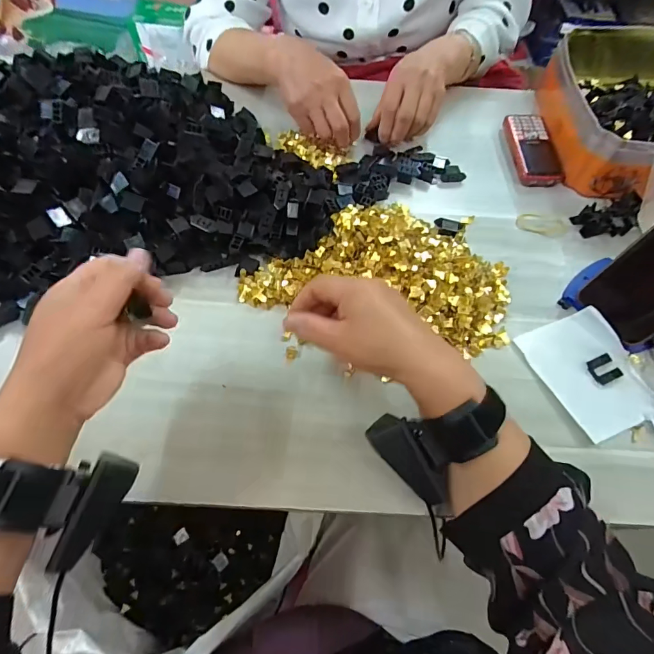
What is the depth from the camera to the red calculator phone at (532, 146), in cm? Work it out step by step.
Edges: (520, 114), (544, 187)
True size parallel to the image plane ≈ 10.2 cm
Size in the image = √((544 − 520)² + (187 − 114)²) = 77 px
Focal length ≈ 400 px
Distance from the camera = focal length × true size ÷ size in the image = 400 × 10.2 ÷ 77 = 53.0 cm
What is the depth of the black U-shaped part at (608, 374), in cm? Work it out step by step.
Edges: (594, 380), (619, 367)
True size parallel to the image plane ≈ 2.7 cm
Size in the image = √((619 − 594)² + (380 − 367)²) = 28 px
Distance from the camera = focal length × true size ÷ size in the image = 400 × 2.7 ÷ 28 = 38.6 cm
